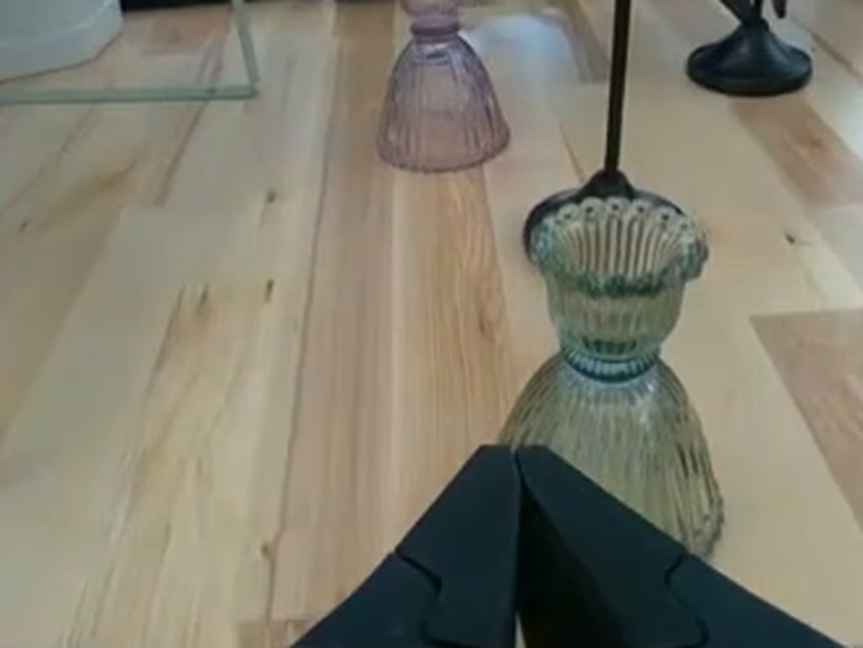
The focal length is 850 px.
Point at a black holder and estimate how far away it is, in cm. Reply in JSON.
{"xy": [744, 64], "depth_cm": 47.2}
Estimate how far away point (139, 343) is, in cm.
32.8
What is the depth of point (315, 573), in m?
0.24
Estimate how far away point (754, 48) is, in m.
0.47
